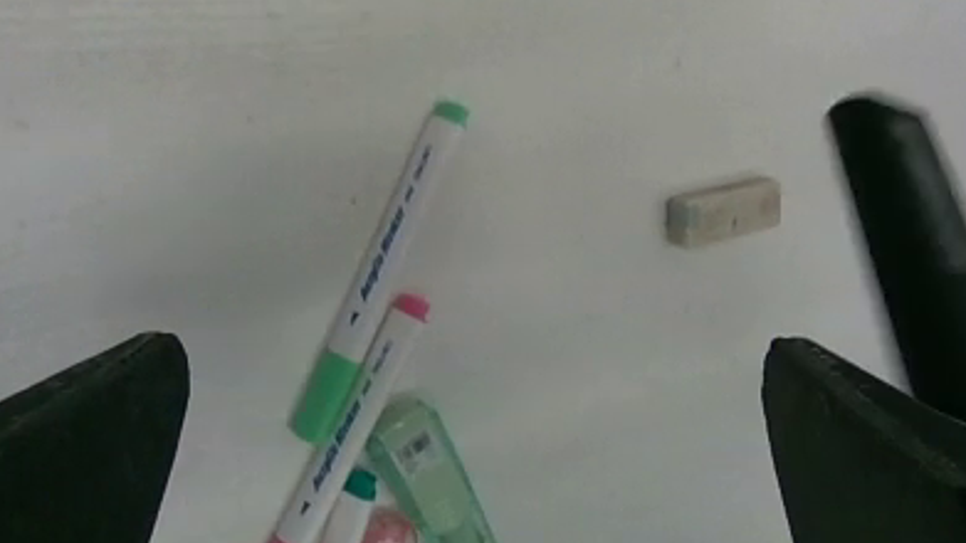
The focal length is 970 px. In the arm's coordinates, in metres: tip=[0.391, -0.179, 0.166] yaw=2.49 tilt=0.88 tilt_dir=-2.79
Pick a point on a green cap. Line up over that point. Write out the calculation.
Green cap: at (332, 381)
Going straight down, the gripper lands at: (185, 220)
Gap right in the image ≈ 0.043 m
Gap up in the image ≈ -0.056 m
Image right, in the arm's axes = (cos(yaw), sin(yaw)) = (cos(2.49), sin(2.49)) = (-0.795, 0.606)
Image up, in the arm's axes = (-sin(yaw), cos(yaw)) = (-0.606, -0.795)
Move = gap right × image right + gap up × image up = 0.043 × (-0.795, 0.606) + (-0.056) × (-0.606, -0.795) = (0.000, 0.071) m
Goal = tip + move = (0.391, -0.179) + (0.000, 0.071) = (0.391, -0.108) m
Distance to move = √(0.000² + 0.071²) = 0.071 m
Lined up to begin with (within 0.02 m)? 0.071 ≥ 0.02, so no
